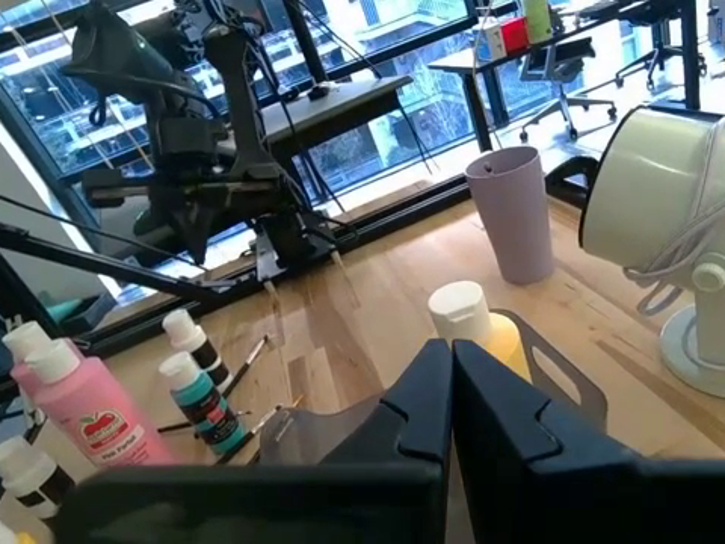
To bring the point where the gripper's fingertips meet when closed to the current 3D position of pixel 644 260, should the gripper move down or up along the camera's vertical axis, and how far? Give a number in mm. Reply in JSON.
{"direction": "up", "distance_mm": 26}

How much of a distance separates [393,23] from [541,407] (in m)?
3.768

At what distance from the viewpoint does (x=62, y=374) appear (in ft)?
1.252

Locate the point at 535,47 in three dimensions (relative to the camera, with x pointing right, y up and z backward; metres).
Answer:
(0.827, 1.072, -2.260)

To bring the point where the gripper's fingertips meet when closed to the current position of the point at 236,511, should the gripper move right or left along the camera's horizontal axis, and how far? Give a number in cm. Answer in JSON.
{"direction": "left", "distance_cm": 3.0}

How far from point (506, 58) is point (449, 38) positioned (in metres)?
1.424

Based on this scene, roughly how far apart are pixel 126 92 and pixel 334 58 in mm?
3211

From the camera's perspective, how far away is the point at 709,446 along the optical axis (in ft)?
0.939

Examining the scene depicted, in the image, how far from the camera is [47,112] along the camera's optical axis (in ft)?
11.293

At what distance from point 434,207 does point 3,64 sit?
3667 millimetres

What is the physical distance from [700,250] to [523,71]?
3.449 m

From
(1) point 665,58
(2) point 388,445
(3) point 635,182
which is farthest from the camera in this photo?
(1) point 665,58

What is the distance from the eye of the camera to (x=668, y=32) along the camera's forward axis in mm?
3541

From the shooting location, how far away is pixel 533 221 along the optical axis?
0.479 meters

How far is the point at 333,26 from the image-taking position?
11.065ft

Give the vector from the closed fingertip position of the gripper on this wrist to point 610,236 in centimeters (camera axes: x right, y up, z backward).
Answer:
(14.0, 4.2, -19.5)

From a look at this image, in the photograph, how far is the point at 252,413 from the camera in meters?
0.500

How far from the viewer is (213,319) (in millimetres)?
730

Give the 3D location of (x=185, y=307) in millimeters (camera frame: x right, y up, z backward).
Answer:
(-263, -53, -760)

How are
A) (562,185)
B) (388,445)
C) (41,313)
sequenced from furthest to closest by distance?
(41,313), (562,185), (388,445)

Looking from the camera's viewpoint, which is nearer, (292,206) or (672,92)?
(292,206)

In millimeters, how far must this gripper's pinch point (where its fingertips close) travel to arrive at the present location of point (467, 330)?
119

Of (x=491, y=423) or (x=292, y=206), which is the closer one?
(x=491, y=423)

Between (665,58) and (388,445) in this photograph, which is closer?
(388,445)

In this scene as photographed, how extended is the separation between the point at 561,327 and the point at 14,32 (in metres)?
3.959

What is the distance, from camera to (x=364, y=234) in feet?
2.502

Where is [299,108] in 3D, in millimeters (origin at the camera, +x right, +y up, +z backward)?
(-158, 422, -1282)
